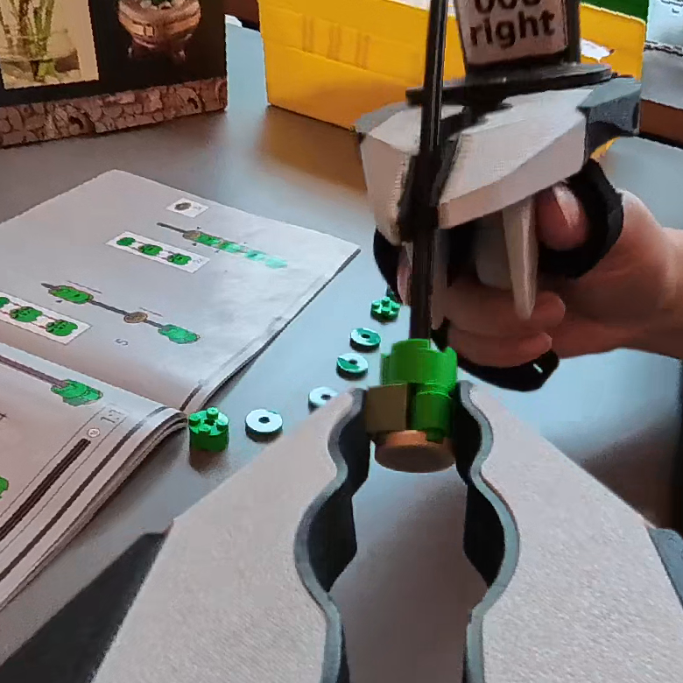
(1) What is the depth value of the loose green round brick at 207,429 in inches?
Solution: 11.4
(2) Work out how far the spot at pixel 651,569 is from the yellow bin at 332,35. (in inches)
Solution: 22.7
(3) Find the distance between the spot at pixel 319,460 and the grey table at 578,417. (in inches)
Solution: 10.3
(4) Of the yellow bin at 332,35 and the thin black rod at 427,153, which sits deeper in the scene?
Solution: yellow bin
